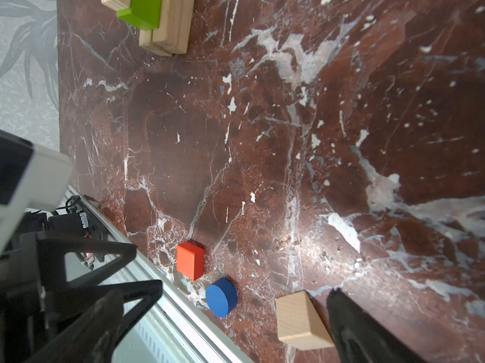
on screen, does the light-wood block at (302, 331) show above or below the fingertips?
In the photo, the light-wood block at (302, 331) is below the fingertips.

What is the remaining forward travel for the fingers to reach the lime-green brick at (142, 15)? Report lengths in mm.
Roughly 178 mm ahead of the tips.

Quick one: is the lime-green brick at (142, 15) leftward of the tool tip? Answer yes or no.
yes

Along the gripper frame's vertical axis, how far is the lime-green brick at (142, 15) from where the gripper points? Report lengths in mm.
You'd move 133 mm up.

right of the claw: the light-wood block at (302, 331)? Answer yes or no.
yes

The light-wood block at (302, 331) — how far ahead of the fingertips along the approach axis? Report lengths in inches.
Looks like 0.9 in.

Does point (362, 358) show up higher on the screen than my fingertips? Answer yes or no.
No.

